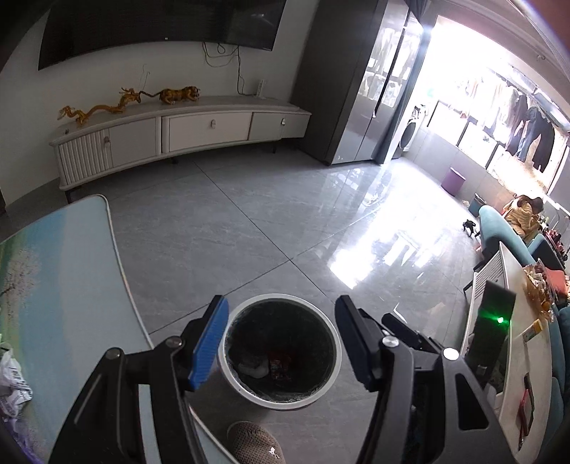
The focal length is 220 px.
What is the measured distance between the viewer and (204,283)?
2.392ft

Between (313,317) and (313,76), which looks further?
(313,76)

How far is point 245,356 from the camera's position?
498mm

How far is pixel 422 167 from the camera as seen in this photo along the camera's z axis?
3.11 meters

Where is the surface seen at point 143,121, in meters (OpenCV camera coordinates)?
(-0.716, -0.574, 0.846)

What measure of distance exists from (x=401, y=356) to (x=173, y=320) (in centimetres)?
70.5

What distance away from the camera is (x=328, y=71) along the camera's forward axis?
1.39 m

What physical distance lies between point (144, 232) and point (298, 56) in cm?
181.4

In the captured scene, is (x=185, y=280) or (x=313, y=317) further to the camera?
(x=185, y=280)

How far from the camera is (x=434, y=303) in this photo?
935mm

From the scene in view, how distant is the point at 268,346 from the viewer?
53.8 cm

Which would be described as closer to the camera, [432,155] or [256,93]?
[256,93]

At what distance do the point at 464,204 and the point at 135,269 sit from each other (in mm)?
4129

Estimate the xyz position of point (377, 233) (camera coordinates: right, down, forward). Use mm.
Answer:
(560, 5, 1255)

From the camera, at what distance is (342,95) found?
1.41 meters

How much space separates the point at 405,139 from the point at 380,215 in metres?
2.08

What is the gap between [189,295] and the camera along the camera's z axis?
2.225ft

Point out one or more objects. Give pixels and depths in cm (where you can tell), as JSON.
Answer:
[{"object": "table", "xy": [70, 272]}, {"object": "bin", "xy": [282, 353], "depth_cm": 53.7}]
